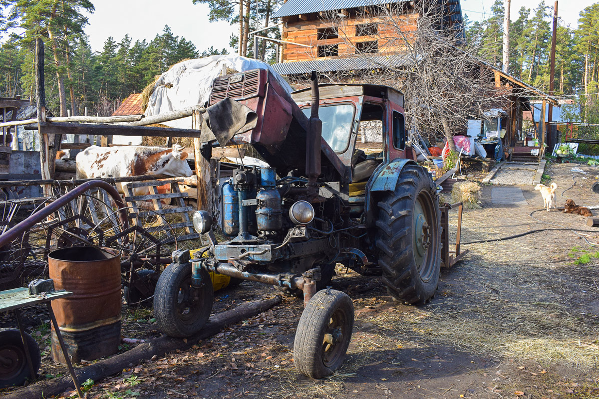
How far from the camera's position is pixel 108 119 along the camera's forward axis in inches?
312

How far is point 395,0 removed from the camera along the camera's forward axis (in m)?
17.6

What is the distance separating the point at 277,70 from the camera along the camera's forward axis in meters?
20.5

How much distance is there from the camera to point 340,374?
340 centimetres

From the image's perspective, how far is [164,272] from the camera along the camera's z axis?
4.01 meters

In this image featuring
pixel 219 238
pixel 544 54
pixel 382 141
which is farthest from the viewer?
pixel 544 54

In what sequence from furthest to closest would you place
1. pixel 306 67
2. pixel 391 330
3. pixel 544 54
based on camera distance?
pixel 544 54
pixel 306 67
pixel 391 330

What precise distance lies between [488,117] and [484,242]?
38.2ft

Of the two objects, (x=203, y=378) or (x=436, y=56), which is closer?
(x=203, y=378)

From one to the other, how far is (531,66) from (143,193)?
59884 mm

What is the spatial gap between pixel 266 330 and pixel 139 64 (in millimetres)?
42111

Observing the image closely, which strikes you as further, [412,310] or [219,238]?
[219,238]

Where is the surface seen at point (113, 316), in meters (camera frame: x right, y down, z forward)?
(-1.62, 1.03, 3.77)

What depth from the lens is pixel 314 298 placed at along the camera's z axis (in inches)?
132

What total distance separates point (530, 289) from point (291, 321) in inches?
126

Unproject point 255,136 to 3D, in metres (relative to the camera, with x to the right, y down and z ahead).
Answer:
(-0.34, -0.49, 3.36)

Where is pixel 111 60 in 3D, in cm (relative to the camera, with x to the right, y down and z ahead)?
(-2047, -1514, 4709)

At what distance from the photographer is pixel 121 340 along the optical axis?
3.91 metres

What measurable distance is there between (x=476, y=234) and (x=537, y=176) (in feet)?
29.8

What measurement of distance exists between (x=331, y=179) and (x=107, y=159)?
19.7 feet

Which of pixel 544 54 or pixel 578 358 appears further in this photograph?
pixel 544 54

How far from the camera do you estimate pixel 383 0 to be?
18.6 metres

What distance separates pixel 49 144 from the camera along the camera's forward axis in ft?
21.5
